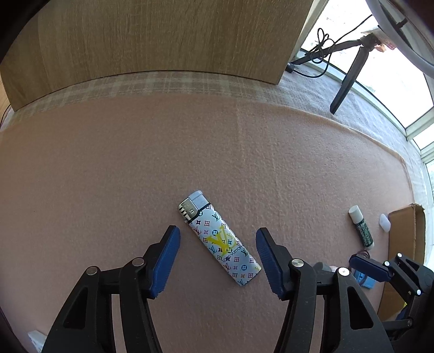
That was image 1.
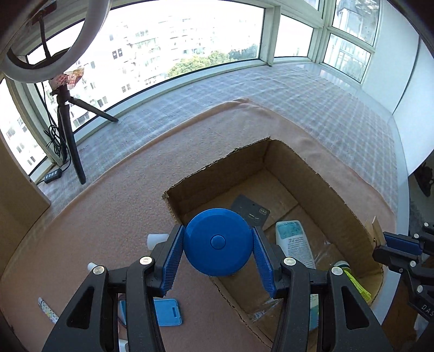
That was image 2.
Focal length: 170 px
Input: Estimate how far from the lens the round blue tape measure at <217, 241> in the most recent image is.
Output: 4 inches.
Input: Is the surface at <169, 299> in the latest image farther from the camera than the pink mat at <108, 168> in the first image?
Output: Yes.
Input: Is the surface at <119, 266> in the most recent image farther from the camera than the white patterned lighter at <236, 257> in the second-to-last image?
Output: Yes.
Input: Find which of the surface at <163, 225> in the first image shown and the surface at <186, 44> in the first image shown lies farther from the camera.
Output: The surface at <186, 44> in the first image shown.
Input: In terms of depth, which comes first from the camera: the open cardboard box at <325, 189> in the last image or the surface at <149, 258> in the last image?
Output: The surface at <149, 258> in the last image.
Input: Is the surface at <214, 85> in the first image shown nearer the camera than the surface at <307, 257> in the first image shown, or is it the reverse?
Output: The surface at <307, 257> in the first image shown.
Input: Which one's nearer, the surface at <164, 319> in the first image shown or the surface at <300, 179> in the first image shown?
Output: The surface at <164, 319> in the first image shown.
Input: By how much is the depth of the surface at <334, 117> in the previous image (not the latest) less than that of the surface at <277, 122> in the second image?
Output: 4 inches.
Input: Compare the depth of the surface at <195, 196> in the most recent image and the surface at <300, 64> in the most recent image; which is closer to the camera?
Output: The surface at <195, 196> in the most recent image.
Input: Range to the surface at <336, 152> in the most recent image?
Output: 12 inches.
